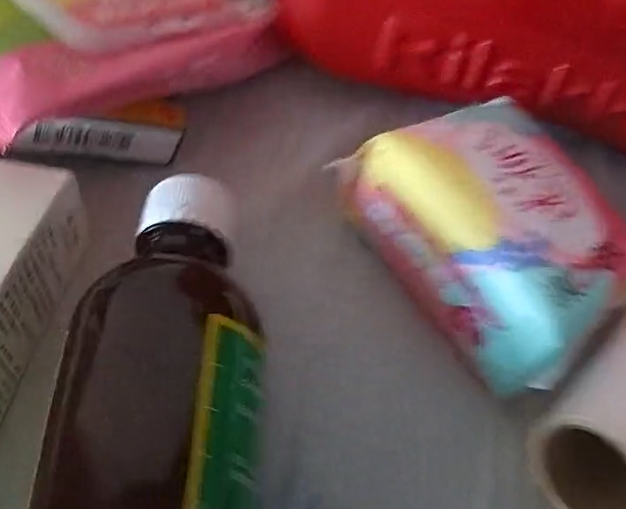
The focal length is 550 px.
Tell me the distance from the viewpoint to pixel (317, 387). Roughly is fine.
The depth is 15 cm.
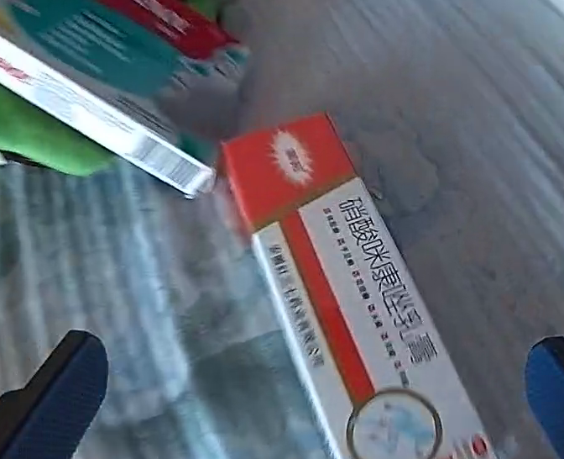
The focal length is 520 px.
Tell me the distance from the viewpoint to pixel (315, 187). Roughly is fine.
The depth is 16 cm.
